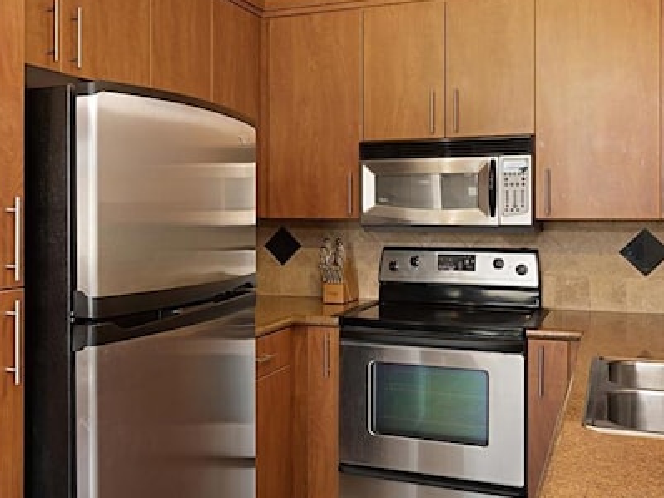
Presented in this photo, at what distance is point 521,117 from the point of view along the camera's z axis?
9.91ft

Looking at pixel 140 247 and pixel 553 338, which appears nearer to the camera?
pixel 140 247

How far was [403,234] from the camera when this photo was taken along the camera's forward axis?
3537mm

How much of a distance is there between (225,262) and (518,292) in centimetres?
161

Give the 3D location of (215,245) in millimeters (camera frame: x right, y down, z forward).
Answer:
(-316, -10, 2055)

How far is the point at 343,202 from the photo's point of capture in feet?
10.9

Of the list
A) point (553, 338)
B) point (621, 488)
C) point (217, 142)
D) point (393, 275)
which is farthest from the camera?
point (393, 275)

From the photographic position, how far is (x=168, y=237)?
6.07 ft

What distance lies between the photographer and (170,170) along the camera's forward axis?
6.07 feet

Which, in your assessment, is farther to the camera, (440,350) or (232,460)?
(440,350)

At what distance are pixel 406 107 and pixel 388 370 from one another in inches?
43.0

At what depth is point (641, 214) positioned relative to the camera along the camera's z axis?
2.89m

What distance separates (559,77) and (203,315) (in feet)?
5.82

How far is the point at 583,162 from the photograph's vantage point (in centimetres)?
295

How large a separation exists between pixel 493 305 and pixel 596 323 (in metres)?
0.50

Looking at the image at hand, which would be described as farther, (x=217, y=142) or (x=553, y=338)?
(x=553, y=338)

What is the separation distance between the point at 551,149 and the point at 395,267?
907 millimetres

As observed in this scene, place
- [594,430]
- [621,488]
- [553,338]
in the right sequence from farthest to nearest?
1. [553,338]
2. [594,430]
3. [621,488]

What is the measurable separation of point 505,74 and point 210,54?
1175 millimetres

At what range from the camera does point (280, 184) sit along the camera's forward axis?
3402 millimetres

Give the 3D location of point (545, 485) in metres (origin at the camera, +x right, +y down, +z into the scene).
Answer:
(0.34, 0.37, 1.23)

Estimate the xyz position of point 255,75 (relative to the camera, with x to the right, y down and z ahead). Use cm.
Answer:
(-34, -77, 333)

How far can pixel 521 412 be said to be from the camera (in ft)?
9.08
